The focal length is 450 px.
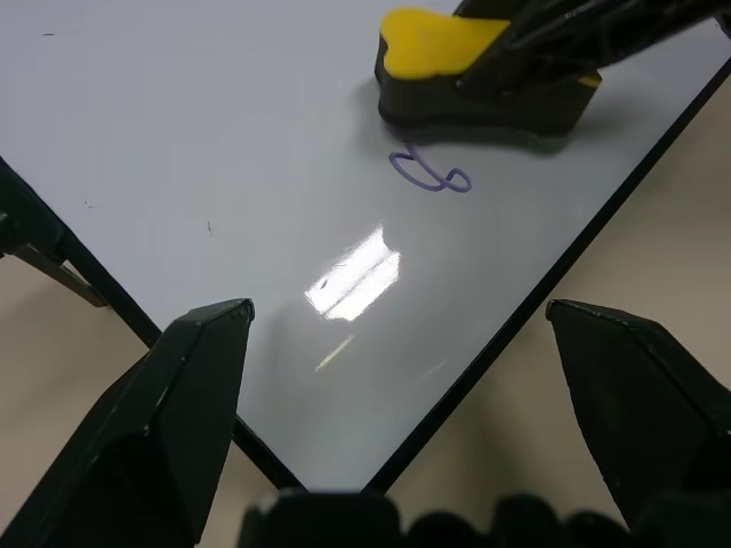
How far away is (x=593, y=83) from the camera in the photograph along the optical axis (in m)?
0.130

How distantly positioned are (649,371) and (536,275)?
75 mm

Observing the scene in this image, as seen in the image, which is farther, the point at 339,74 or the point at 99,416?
the point at 339,74

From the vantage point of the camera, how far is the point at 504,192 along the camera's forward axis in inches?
6.00

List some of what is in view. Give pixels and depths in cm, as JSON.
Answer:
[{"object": "squiggle", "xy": [431, 174], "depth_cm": 15.2}]

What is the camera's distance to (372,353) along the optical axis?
4.95 inches

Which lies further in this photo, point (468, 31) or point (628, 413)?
point (468, 31)

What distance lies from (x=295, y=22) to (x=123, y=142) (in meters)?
0.078

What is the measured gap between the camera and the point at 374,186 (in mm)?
147

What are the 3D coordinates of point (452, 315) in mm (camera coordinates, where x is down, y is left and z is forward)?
(11, -26, 132)

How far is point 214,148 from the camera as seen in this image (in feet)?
0.464

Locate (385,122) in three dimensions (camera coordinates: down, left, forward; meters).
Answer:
(-0.055, -0.007, 0.157)

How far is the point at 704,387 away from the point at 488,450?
6.5cm

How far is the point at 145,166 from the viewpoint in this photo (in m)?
0.135

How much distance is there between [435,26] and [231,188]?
0.081 meters

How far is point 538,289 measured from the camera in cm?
13.9

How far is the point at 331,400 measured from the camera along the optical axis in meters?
0.120
